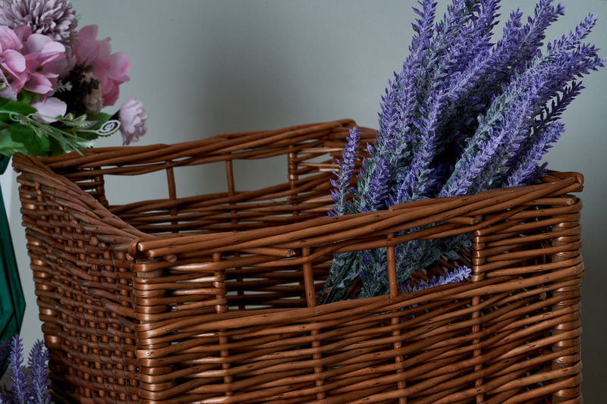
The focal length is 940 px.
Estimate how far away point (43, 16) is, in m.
0.807
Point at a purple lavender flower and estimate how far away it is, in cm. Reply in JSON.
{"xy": [345, 173], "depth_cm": 67.9}
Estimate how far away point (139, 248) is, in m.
0.587
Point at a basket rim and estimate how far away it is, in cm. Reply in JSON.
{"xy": [304, 229], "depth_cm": 60.6}
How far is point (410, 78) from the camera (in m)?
0.669
